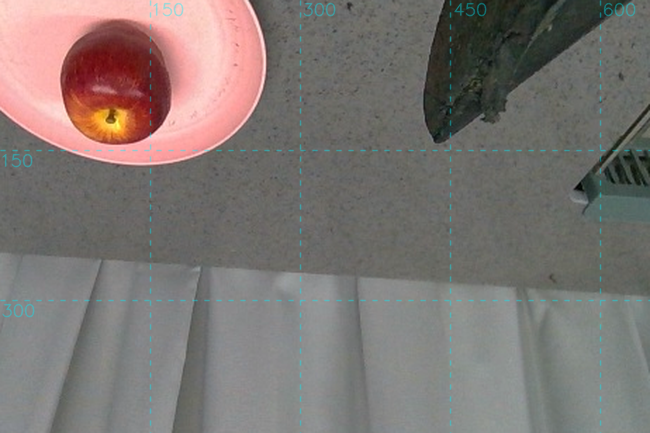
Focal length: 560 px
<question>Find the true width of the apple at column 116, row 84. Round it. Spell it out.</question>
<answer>Seven centimetres</answer>
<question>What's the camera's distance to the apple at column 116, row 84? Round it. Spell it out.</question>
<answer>Thirty-seven centimetres</answer>
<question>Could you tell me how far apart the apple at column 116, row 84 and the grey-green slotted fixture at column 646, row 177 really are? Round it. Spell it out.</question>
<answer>Fifty-four centimetres</answer>
